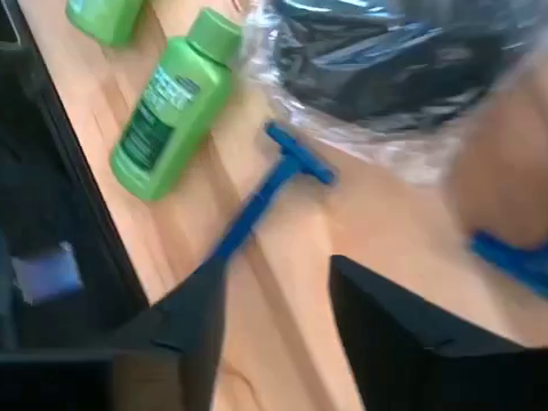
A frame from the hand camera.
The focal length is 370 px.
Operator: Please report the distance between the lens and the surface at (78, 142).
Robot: Maybe 23.8 centimetres.
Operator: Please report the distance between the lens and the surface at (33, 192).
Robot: Maybe 49.0 centimetres.
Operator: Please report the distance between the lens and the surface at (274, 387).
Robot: Maybe 20.1 centimetres.
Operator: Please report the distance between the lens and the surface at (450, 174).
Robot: Maybe 14.8 centimetres.
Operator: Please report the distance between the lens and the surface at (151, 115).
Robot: Maybe 16.9 centimetres.
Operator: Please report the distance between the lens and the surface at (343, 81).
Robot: Maybe 14.4 centimetres.
